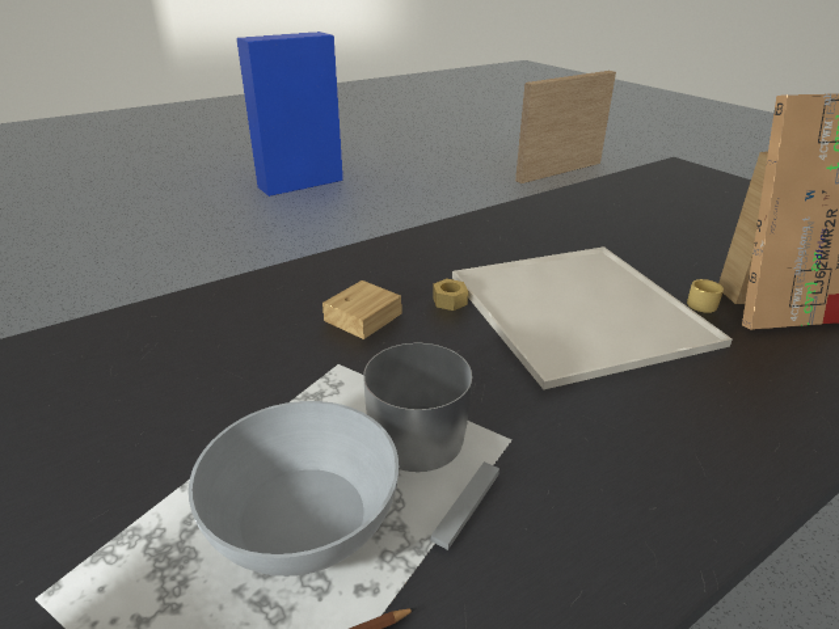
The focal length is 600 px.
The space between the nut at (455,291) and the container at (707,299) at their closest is 27 centimetres.
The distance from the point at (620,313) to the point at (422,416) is 35 centimetres.
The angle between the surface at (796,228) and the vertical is 14 deg.
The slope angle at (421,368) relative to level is 88 deg.
